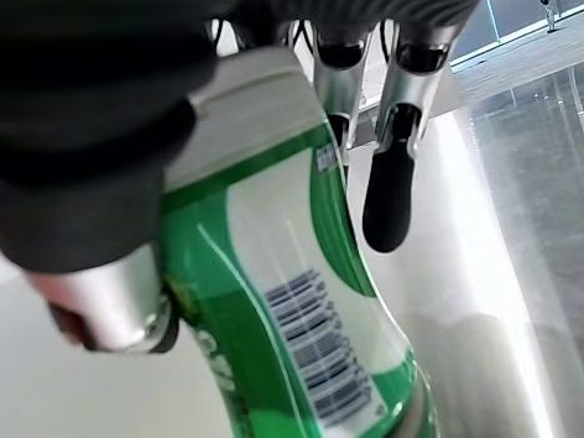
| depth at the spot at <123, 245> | 6.4 centimetres |
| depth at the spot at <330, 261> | 8.8 centimetres |
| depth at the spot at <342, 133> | 14.6 centimetres |
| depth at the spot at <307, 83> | 8.6 centimetres |
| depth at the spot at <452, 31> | 9.1 centimetres |
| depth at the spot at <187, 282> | 8.2 centimetres |
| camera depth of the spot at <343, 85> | 13.4 centimetres |
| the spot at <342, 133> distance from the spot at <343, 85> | 1.8 centimetres |
